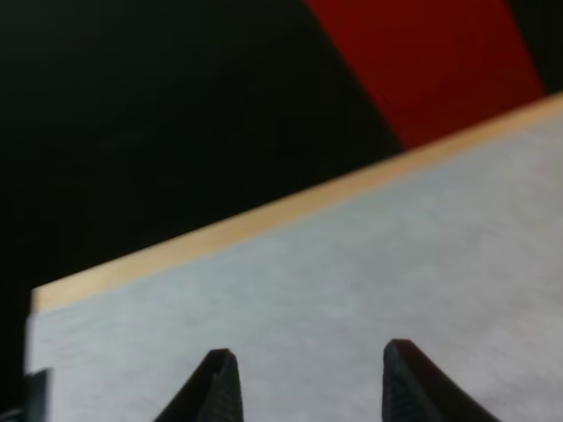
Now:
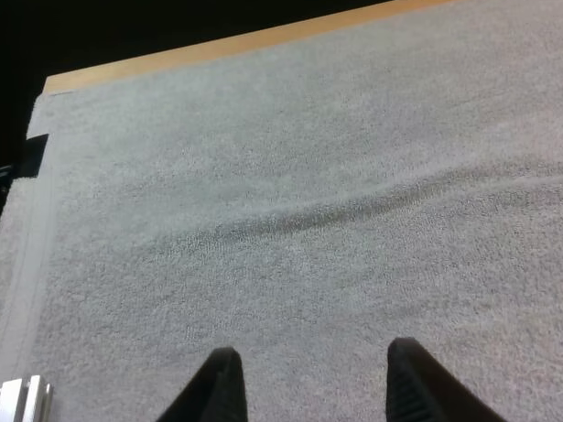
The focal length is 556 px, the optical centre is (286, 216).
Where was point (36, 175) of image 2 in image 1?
out of view
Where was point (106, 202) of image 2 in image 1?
out of view
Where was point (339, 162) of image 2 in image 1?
[343, 380]
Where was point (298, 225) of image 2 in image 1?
out of view
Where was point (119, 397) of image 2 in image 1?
out of view
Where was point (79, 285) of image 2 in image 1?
out of view
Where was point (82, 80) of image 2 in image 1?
[74, 291]
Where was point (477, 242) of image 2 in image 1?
out of view
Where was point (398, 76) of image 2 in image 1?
[382, 264]
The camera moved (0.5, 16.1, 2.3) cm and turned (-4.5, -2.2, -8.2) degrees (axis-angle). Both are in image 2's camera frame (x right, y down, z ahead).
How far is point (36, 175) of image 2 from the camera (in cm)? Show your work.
Match in image 1: out of view, so can't triangulate
Depth: about 53.6 cm
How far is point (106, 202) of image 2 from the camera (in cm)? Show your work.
Match in image 1: out of view, so can't triangulate
Depth: about 49.4 cm
